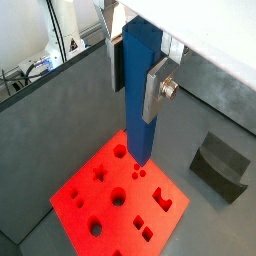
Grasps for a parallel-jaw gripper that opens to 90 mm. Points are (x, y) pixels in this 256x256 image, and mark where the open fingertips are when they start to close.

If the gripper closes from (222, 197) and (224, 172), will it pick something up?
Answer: Yes

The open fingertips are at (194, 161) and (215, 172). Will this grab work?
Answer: No

